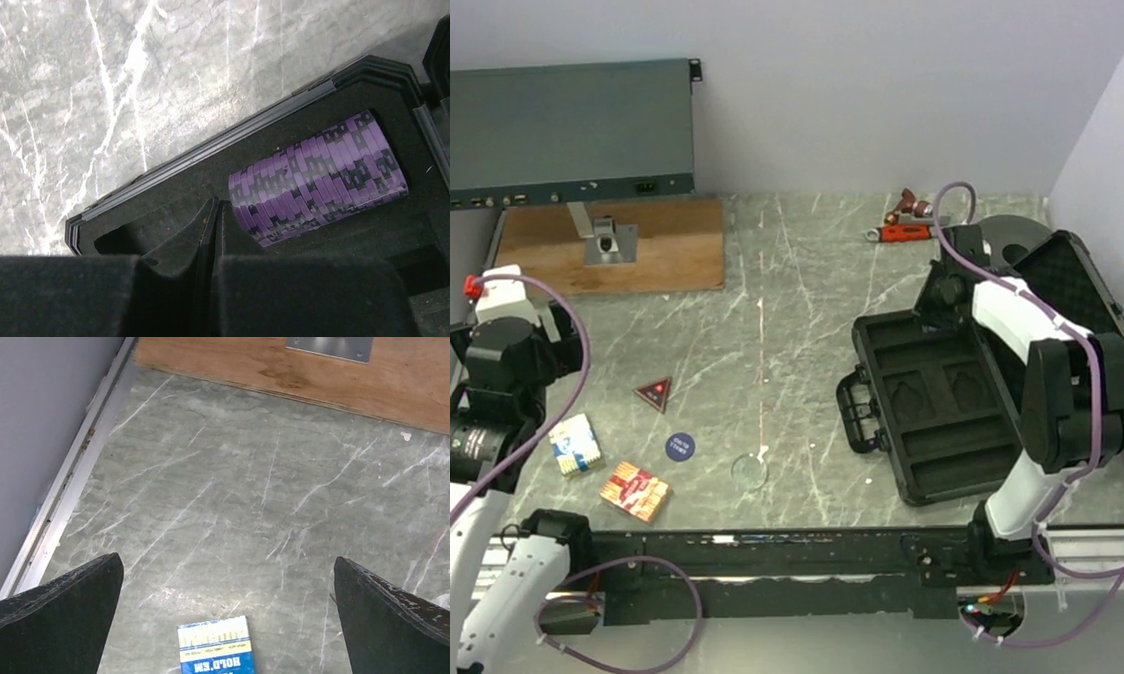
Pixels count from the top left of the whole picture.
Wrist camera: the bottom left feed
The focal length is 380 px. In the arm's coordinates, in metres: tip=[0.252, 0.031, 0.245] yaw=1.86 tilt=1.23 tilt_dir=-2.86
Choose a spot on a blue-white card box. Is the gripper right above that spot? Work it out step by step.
Blue-white card box: pixel (218, 672)
Going straight down, the gripper lands at: (232, 615)
Error right in the picture: about -0.011 m
Error up in the picture: about -0.050 m
Picture right, in the arm's axes = (cos(yaw), sin(yaw)) = (cos(1.86), sin(1.86)) = (-0.285, 0.958)
Picture up, in the arm's axes = (-sin(yaw), cos(yaw)) = (-0.958, -0.285)
Move = error right * picture right + error up * picture up = -0.011 * (-0.285, 0.958) + (-0.050) * (-0.958, -0.285) = (0.051, 0.004) m
New position = tip + move = (0.252, 0.031) + (0.051, 0.004) = (0.303, 0.035) m
Distance to move = sqrt(0.051^2 + 0.004^2) = 0.051 m
Lined up (within 0.02 m)? 0.051 >= 0.02, so no
